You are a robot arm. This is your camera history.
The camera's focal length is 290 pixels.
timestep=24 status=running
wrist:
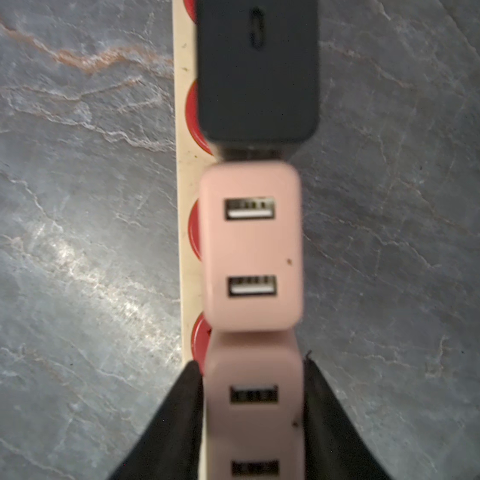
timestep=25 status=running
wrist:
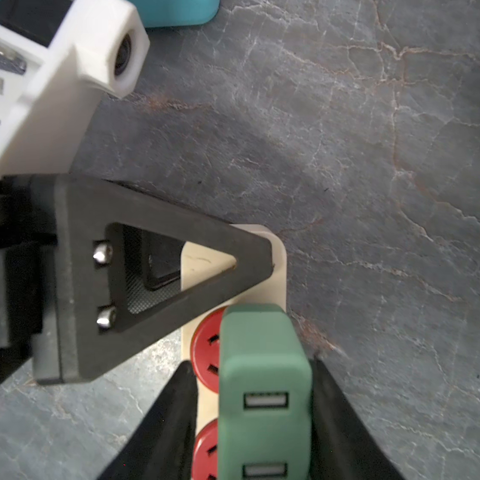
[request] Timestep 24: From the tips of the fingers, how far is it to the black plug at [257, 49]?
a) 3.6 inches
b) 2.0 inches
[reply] a
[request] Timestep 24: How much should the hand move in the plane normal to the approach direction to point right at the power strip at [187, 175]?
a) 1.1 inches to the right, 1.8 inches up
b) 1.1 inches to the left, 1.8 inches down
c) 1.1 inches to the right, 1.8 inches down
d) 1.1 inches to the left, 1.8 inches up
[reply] d
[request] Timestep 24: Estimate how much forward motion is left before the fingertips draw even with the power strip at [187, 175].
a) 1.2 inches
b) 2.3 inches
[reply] b
